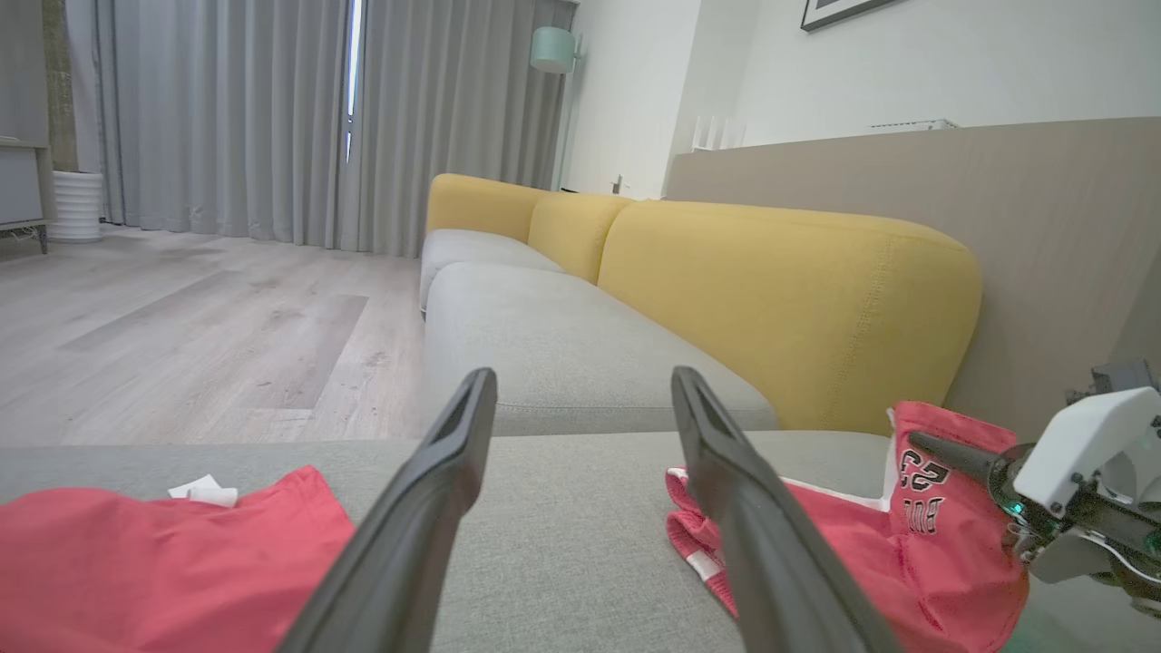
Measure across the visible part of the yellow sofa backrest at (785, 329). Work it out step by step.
True span: about 41.1 cm
Edges: (778, 413), (796, 210)
Span in pixels = sqrt((796 - 778)^2 + (413 - 210)^2) = 204 px
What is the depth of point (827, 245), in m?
0.779
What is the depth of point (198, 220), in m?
2.864
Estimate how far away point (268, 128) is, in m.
2.855
